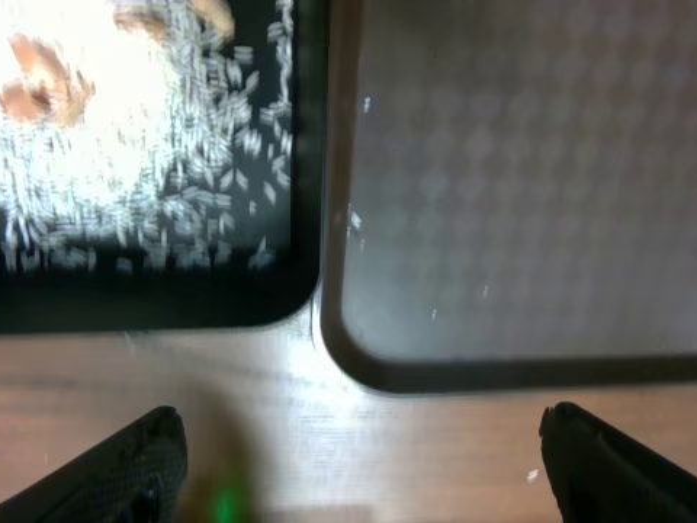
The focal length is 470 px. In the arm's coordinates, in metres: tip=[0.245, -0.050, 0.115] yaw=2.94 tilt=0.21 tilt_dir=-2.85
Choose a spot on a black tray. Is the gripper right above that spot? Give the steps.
Black tray: pixel (442, 217)
Where the gripper would land: (314, 268)
Offset right in the image: about 0.061 m
Offset up in the image: about 0.009 m
Image right, in the arm's axes = (cos(yaw), sin(yaw)) = (cos(2.94), sin(2.94)) = (-0.980, 0.200)
Image up, in the arm's axes = (-sin(yaw), cos(yaw)) = (-0.200, -0.980)
Move = offset right * image right + offset up * image up = 0.061 * (-0.980, 0.200) + 0.009 * (-0.200, -0.980) = (-0.062, 0.003) m
Target = tip + move = (0.245, -0.050) + (-0.062, 0.003) = (0.183, -0.047) m
Length of the move = sqrt((-0.062)^2 + 0.003^2) = 0.062 m
Lined up (within 0.02 m)? 0.062 >= 0.02, so no
